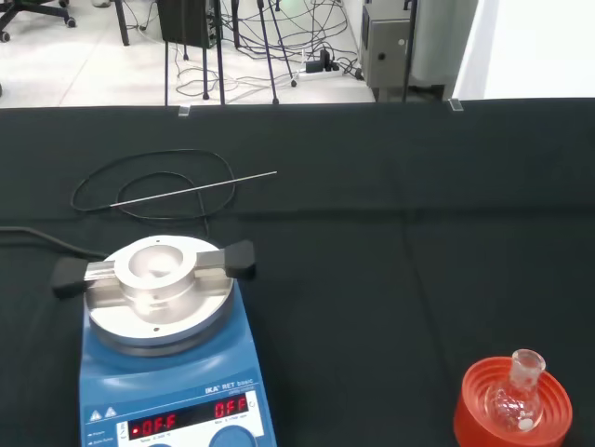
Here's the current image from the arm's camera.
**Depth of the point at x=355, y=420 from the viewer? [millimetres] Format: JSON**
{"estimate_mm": 545}

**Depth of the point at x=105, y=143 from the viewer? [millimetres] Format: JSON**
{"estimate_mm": 940}

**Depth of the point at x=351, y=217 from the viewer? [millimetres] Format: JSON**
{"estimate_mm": 790}

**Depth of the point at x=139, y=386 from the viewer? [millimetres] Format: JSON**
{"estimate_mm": 499}

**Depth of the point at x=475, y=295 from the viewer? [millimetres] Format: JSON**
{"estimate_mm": 673}

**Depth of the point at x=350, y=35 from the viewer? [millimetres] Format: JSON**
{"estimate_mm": 3163}

